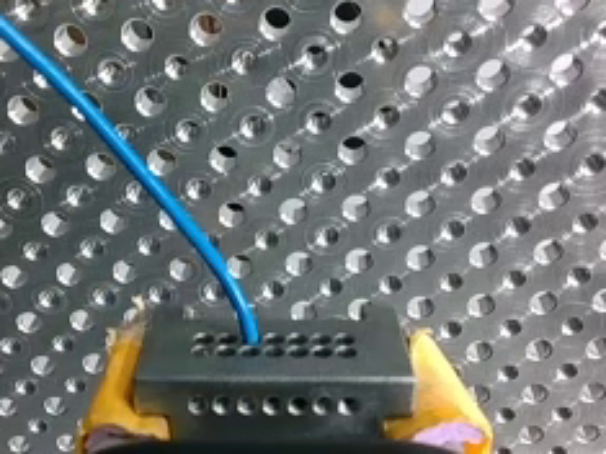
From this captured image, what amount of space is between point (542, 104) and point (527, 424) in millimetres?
126

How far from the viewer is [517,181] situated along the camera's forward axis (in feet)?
0.802

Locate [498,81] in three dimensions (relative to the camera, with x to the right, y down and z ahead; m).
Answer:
(0.056, -0.042, 0.229)

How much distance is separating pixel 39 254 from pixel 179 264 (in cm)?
4.9

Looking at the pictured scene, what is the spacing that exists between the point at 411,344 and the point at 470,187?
124mm

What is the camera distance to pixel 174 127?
238mm

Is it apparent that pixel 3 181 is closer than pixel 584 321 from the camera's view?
Yes

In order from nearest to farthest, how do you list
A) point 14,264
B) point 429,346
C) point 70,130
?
point 429,346 → point 70,130 → point 14,264

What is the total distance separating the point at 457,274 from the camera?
262 mm

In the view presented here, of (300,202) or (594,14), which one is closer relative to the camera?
(594,14)

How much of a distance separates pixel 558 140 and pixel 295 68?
0.267 ft

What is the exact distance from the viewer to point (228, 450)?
0.084 meters

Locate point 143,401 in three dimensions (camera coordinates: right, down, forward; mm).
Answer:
(-24, 26, 113)

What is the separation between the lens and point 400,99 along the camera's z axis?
0.761ft

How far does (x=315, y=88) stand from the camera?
0.759 feet

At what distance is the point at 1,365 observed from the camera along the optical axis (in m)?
0.291

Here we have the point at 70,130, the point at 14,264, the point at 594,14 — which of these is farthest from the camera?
the point at 14,264

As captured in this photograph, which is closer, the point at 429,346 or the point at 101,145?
the point at 429,346

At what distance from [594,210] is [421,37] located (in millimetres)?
79

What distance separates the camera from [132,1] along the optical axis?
22.0cm

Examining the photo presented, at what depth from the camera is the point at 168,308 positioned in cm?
27.2

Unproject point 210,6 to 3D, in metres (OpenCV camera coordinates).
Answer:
(-0.026, -0.062, 0.220)

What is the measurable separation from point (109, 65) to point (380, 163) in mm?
87
